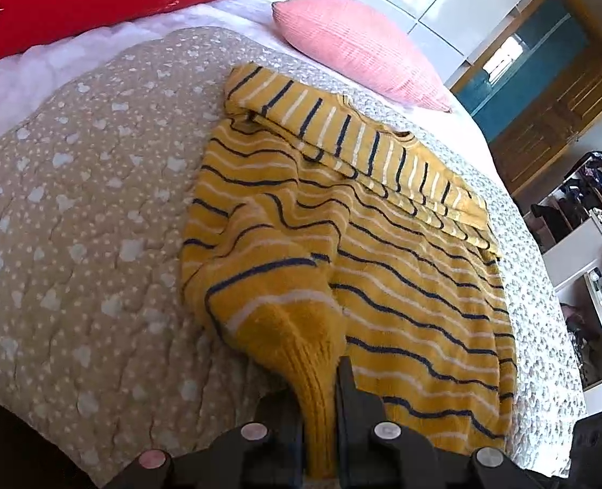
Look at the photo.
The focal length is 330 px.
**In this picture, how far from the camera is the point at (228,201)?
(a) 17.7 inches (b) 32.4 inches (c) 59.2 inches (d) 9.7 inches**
(d)

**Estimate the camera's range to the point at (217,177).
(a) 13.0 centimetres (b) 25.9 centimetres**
(b)

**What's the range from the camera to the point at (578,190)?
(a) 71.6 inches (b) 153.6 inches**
(a)

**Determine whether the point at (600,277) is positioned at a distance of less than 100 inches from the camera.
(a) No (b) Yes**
(b)

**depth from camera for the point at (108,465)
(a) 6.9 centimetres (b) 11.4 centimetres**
(b)

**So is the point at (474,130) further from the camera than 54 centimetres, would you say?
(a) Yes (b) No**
(a)

